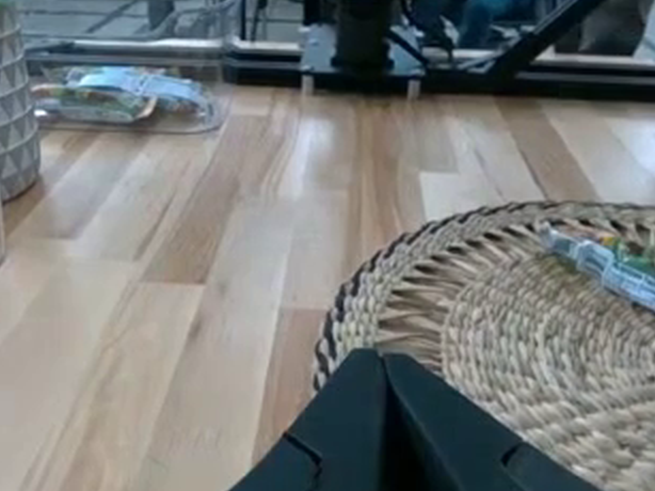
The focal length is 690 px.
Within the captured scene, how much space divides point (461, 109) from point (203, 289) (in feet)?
1.26

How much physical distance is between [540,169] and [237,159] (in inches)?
9.57

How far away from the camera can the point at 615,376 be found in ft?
1.08

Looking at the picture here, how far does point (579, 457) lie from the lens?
283 millimetres

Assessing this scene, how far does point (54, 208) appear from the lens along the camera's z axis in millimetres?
475

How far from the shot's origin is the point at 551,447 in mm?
287

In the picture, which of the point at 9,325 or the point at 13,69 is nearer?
the point at 9,325

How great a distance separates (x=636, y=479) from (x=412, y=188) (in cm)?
28.5

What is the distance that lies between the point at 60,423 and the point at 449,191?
1.056ft

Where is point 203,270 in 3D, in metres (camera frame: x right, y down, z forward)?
(-0.074, 0.015, 0.411)

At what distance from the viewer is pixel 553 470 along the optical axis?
6.7 cm

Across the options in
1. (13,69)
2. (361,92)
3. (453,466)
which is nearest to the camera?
(453,466)

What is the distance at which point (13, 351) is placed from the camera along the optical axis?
0.34 metres

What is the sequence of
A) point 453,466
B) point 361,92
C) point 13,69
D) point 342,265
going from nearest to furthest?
point 453,466
point 342,265
point 13,69
point 361,92

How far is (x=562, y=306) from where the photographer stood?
0.38 metres

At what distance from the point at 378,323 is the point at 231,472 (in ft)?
0.39

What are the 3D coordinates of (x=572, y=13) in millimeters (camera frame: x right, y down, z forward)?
(241, -228, 685)

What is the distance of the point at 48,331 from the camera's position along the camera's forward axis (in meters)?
0.35

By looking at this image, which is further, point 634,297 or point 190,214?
point 190,214

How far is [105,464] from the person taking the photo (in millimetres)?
278

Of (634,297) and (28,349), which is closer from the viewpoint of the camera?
(28,349)

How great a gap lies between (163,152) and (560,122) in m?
0.37

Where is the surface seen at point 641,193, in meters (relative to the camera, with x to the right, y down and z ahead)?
(0.238, -0.039, 0.525)
